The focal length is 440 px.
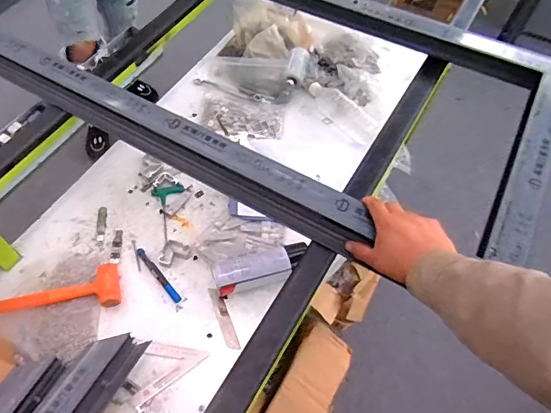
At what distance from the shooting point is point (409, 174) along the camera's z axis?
1735 millimetres

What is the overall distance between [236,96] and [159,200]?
15.01 inches

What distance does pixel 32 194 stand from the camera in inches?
65.32

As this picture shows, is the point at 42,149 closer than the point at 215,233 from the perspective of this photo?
Yes

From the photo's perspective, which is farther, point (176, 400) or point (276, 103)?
point (276, 103)

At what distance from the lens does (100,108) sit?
76.9 centimetres

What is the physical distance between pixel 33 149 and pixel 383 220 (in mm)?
648

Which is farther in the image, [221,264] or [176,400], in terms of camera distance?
[221,264]

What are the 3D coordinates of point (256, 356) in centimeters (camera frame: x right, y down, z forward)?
(-2.9, 20.8, 62.1)

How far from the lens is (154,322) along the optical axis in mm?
849

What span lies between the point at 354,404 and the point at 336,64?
99.3 cm

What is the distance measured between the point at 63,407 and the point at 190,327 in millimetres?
274

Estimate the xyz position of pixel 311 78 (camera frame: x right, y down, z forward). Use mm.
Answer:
(95, -351, 1202)

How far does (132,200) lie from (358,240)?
54.8cm

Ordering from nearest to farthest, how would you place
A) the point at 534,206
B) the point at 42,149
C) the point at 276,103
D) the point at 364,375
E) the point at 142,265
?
the point at 534,206 < the point at 42,149 < the point at 142,265 < the point at 276,103 < the point at 364,375

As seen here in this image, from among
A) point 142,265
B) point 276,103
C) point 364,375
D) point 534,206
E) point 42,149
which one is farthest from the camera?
point 364,375

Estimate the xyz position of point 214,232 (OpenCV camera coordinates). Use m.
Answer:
(-0.138, 0.058, 0.964)

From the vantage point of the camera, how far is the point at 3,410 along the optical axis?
2.066 ft

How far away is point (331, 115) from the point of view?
3.794 feet

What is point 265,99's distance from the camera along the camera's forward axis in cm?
116.3

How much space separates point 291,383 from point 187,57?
4.746 ft

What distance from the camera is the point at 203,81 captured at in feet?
3.912

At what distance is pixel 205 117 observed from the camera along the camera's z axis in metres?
1.104
